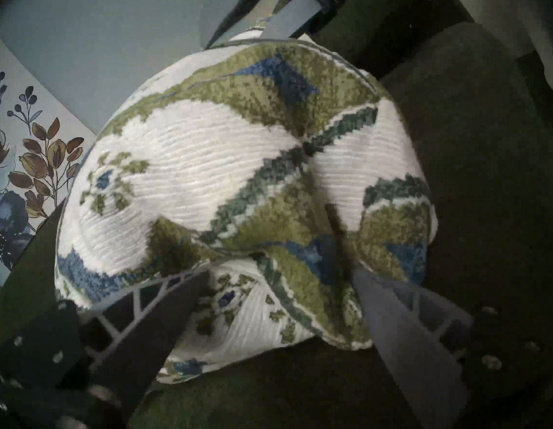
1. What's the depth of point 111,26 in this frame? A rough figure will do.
942 millimeters
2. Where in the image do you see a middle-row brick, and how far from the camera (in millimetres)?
no middle-row brick in this image
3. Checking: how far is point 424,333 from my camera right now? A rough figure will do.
64 millimeters
